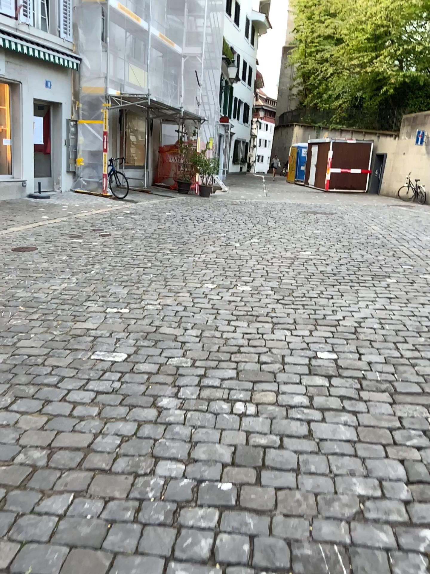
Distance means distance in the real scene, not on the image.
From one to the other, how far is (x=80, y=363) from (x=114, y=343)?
35cm

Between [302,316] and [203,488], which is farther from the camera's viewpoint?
[302,316]

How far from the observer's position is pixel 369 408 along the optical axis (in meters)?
2.49

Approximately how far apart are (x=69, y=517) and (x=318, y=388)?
150 cm

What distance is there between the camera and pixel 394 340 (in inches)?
133

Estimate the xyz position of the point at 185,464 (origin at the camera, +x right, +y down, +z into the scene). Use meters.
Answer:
(-0.13, 0.76, 2.02)

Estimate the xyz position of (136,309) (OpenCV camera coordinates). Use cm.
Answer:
(-65, 20, 392)

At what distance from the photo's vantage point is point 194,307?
13.2ft

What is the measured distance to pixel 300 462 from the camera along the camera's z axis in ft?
6.72

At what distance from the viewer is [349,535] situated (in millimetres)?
1661

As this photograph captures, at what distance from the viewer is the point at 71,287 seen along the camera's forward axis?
14.7 ft

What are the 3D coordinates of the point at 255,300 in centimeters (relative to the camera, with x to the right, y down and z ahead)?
(35, 13, 423)

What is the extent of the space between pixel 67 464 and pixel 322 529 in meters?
1.07

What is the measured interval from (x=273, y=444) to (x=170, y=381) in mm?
795

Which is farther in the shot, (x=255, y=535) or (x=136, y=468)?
(x=136, y=468)

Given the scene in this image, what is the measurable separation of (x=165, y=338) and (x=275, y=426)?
1258mm

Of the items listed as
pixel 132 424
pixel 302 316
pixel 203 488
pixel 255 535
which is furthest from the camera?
pixel 302 316

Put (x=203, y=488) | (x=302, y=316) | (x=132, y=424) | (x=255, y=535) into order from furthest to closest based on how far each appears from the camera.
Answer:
(x=302, y=316)
(x=132, y=424)
(x=203, y=488)
(x=255, y=535)

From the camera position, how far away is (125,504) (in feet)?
5.84

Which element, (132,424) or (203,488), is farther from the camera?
(132,424)

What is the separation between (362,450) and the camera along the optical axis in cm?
213

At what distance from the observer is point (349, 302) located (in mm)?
4195

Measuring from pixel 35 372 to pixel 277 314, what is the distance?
193 cm
